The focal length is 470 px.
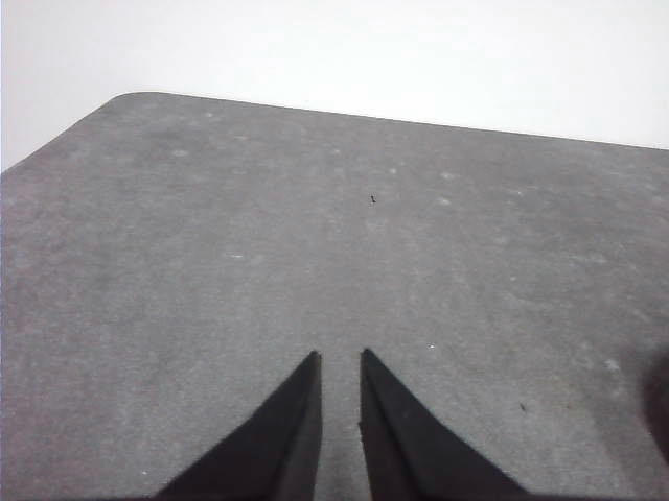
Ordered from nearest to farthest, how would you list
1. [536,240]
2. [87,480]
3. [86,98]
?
[87,480] < [536,240] < [86,98]

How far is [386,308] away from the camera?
336 millimetres

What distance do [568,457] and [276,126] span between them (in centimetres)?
51.5

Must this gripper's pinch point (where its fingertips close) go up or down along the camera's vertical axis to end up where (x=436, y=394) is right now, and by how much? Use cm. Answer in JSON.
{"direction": "down", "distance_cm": 5.3}

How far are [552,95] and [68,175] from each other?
0.63 metres

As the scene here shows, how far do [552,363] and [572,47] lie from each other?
522 mm

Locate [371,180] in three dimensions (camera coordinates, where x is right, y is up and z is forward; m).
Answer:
(0.032, 0.078, 0.521)

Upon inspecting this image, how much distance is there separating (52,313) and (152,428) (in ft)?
0.38

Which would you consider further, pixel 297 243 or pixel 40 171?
pixel 40 171

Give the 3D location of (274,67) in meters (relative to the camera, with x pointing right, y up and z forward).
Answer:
(-0.096, 0.261, 0.673)

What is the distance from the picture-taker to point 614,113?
2.293 feet

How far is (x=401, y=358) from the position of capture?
0.972ft

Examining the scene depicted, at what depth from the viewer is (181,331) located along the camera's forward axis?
0.966 feet

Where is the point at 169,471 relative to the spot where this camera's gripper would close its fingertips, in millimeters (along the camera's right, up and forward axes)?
(-80, -72, 96)

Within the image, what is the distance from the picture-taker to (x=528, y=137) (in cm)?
71.5

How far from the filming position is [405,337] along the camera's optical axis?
313 mm

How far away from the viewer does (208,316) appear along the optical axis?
0.31m

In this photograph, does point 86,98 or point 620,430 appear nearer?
point 620,430

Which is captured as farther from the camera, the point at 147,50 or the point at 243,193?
the point at 147,50

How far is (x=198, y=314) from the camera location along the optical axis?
0.31m

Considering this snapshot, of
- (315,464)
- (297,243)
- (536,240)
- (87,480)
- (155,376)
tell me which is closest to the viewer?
(315,464)

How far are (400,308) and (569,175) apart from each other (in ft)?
1.25

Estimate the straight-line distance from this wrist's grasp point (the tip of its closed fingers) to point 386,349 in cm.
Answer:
18.4

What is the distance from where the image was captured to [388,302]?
1.123 ft

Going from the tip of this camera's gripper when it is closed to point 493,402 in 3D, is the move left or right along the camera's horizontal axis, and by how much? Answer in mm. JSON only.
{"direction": "right", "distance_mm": 86}

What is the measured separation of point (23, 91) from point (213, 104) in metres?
0.28

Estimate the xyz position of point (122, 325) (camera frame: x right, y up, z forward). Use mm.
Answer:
(-135, -46, 294)
